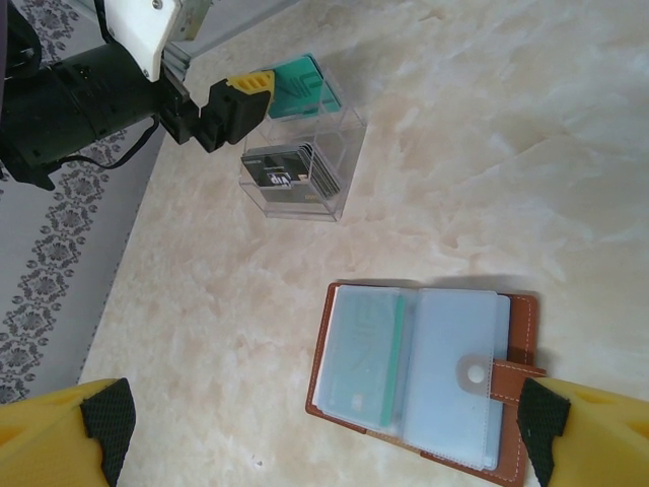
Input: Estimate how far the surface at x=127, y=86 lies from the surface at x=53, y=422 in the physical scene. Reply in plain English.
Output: About 27.6 cm, straight-line.
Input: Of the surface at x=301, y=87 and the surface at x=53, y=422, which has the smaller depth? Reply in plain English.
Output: The closer one is the surface at x=53, y=422.
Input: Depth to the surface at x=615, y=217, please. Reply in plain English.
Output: Close to 21.8 cm.
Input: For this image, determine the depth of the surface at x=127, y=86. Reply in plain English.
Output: Depth: 28.3 cm.
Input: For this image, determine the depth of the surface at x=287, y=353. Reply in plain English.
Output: It's roughly 34.7 cm from the lens.
